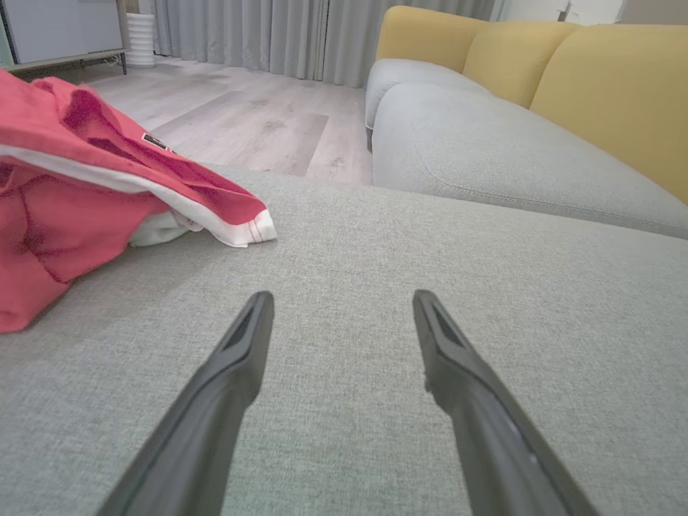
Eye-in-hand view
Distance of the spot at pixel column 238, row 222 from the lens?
255 mm
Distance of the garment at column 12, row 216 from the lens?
170 mm
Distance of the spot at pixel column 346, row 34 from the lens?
3210 mm
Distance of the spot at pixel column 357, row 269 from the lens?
244 mm
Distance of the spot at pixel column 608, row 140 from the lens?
985 mm
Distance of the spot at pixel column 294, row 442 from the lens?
144 mm
